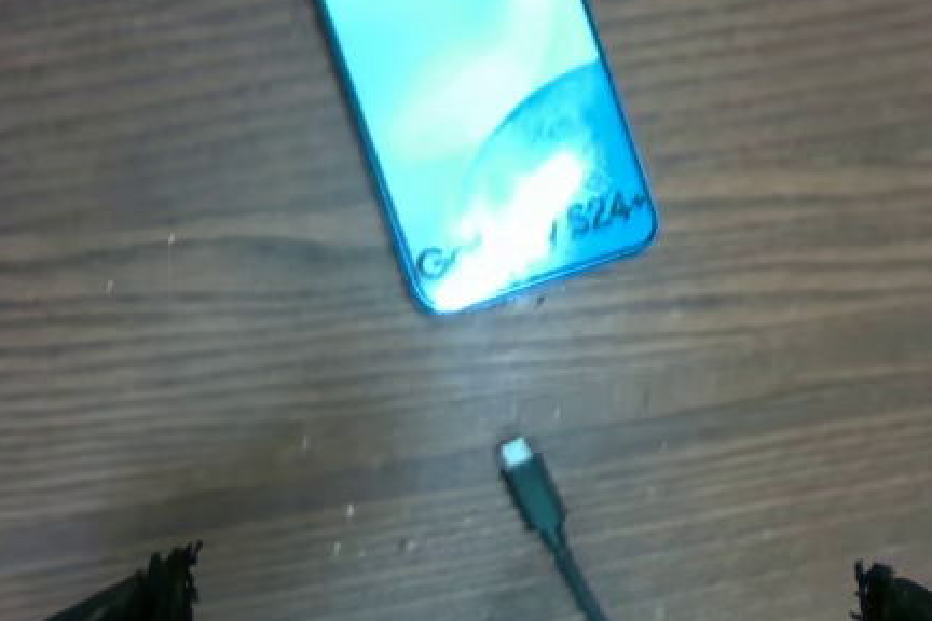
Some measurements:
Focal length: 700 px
does the phone @ (503,160) fall within 60 mm of gripper tips
Answer yes or no.

No

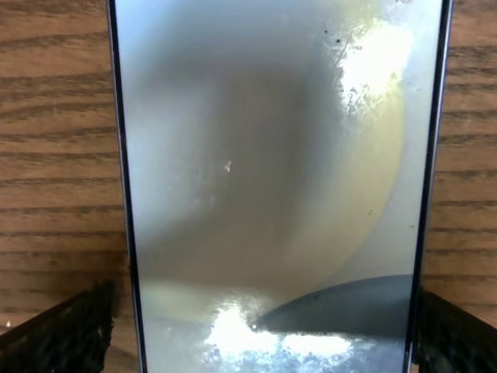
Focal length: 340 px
does the phone @ (279,91) fall within 120 mm of gripper tips
Answer yes or no.

Yes

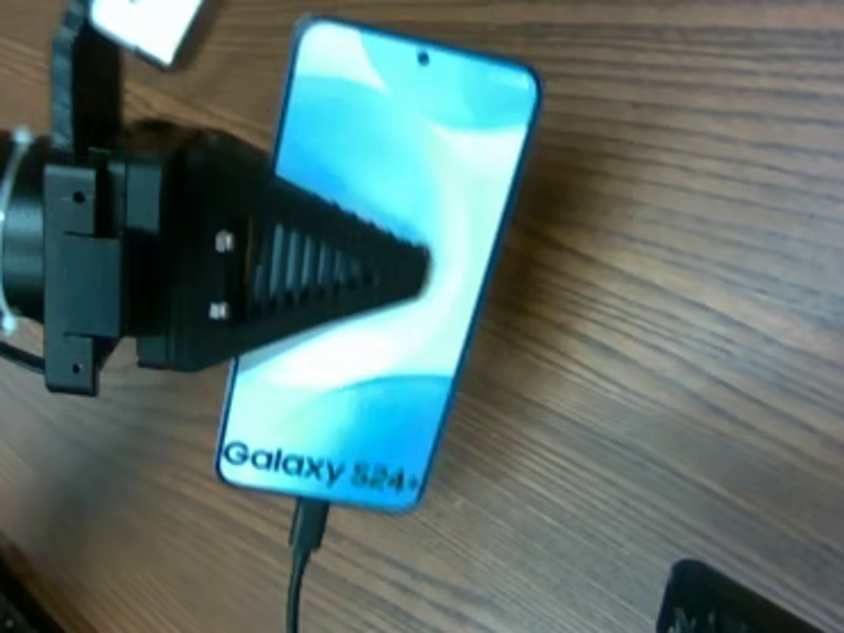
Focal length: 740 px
does the phone @ (411,112) fall within 300 mm of gripper tips
Answer yes or no.

Yes

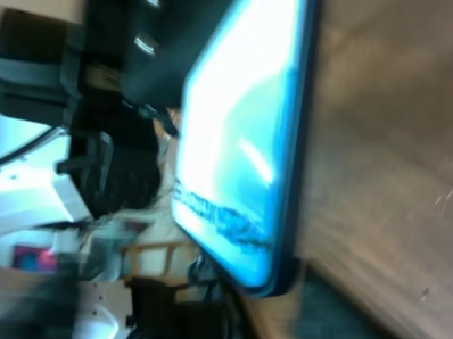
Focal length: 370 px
does the phone @ (248,84) fall within 40 mm of gripper tips
Answer yes or no.

No

